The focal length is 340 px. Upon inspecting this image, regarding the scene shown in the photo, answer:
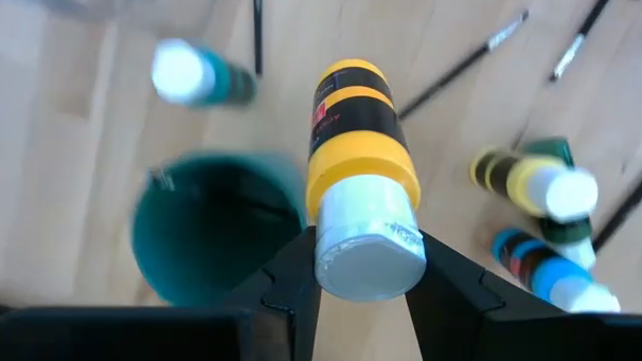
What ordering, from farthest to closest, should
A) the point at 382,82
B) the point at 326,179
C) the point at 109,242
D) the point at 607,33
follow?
1. the point at 109,242
2. the point at 607,33
3. the point at 382,82
4. the point at 326,179

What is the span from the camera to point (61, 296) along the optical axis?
12.29 inches

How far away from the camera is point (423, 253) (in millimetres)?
83

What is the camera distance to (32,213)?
0.299m

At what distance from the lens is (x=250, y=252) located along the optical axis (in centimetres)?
24.8

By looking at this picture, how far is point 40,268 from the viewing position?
1.011 ft

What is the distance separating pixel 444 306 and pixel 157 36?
28.5 centimetres

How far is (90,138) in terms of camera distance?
0.934 ft

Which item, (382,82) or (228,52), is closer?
(382,82)

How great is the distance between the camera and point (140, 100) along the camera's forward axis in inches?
10.91

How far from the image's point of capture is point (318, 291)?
0.290ft

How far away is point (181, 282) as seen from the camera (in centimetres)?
17.9

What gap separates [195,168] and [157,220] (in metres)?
0.033

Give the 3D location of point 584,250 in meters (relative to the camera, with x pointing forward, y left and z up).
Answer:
(0.248, -0.196, -0.052)

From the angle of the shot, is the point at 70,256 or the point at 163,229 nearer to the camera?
the point at 163,229

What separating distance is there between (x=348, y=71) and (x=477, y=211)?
0.197 meters

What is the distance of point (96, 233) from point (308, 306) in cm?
29.5

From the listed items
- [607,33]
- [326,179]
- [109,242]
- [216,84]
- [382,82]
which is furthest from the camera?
[109,242]

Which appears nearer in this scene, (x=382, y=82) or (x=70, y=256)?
(x=382, y=82)

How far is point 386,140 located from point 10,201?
350mm

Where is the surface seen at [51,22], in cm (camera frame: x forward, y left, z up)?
(27.0, 21.0, 12.3)

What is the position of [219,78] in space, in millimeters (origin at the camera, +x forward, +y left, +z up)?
(198, 58, 58)
